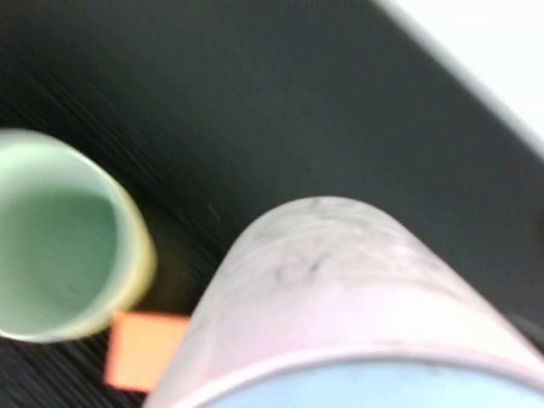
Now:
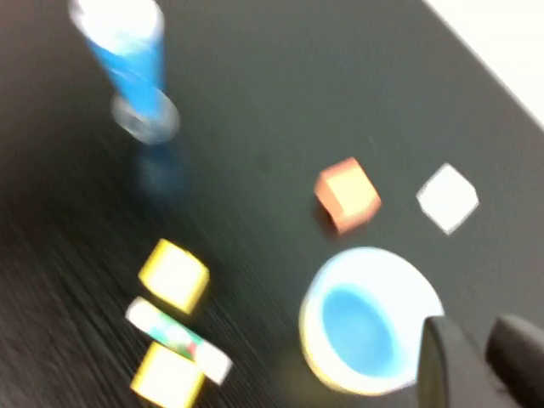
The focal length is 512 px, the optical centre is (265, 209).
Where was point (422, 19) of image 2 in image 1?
out of view
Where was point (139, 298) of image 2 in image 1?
out of view
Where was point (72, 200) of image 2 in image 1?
out of view
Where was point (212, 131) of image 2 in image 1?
out of view
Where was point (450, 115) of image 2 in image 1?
[330, 105]
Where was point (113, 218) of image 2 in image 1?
out of view
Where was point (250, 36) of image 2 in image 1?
out of view
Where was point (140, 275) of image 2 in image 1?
out of view
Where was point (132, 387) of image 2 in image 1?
out of view
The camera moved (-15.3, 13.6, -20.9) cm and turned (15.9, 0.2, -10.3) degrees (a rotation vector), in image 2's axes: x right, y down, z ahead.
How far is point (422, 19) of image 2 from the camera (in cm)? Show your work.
Same point in image 1: out of view, so can't triangulate
Estimated depth ≈ 61.4 cm
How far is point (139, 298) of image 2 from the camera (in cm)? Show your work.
Same point in image 1: out of view, so can't triangulate
Estimated depth ≈ 43.2 cm
